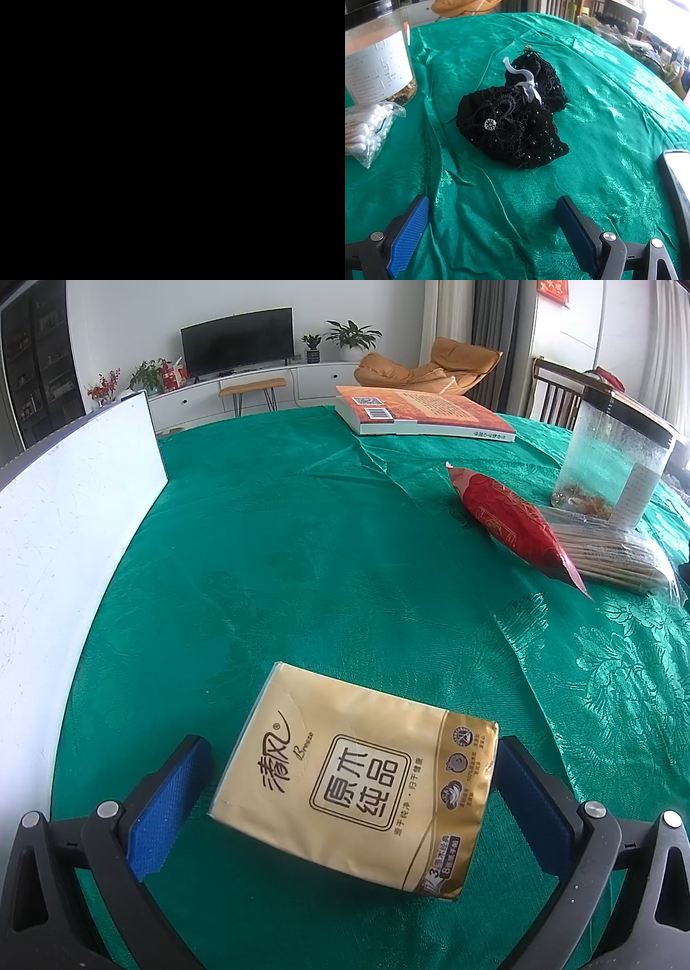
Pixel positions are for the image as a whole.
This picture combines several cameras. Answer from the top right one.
Query: How far away from the viewer does the point at (x=475, y=165) sit in m? Number only.
Result: 0.137
Query: Looking at this photo, is the point at (x=452, y=33) farther from the camera than the point at (x=518, y=90)?
Result: Yes
Query: Guess how far the point at (x=542, y=171) is from the lens. I need it in m. Number only.
Result: 0.140
Query: In this picture, how far from the camera is the point at (x=519, y=151) in m? Number only.
Result: 0.134
Query: Say the depth of the point at (x=445, y=106). I need it in m. Number only.
Result: 0.177
Query: Depth reading at the point at (x=420, y=6) in m? Number only.
Result: 1.768
